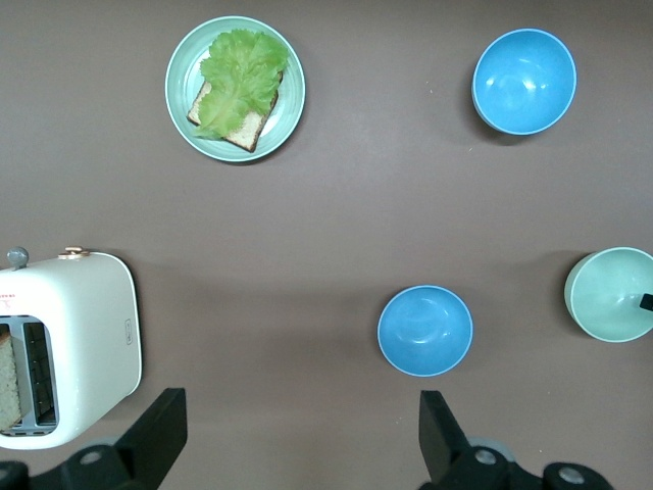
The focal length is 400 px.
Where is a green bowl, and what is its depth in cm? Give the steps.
Location: (612, 295)
Endpoints: (608, 249), (608, 341)
Size in the image = 341 - 249 = 92 px
Physical size: about 13.4 cm
Distance from the camera = focal length * physical size / size in the image = 400 * 13.4 / 92 = 58.3 cm
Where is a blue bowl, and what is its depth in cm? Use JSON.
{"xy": [423, 330], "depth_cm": 60.2}
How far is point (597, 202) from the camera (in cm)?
58.2
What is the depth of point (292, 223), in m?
0.601
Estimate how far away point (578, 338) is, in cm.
60.8
